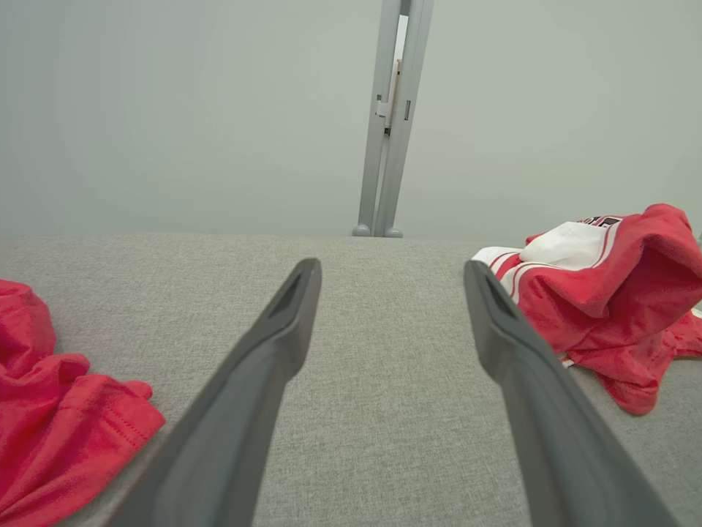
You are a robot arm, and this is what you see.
Input: I want to know how far the spot at (25, 239) is from the camera.
Output: 15.3 inches
Input: Please determine how far apart the spot at (567, 502) and the spot at (131, 102) are.
Output: 29.5 inches
Input: is the camera less than 60 inches away from the spot at (330, 212)
Output: yes
Input: What's the camera's distance to the spot at (268, 386)?
Output: 2.8 inches
Input: Along the viewing direction, how far away is the spot at (567, 502)?
Output: 1.9 inches
Input: In this picture, how far from the camera is the spot at (665, 300)?
Output: 9.1 inches
Input: How far away does the spot at (131, 102) sit from the point where this was shot?
Output: 23.8 inches
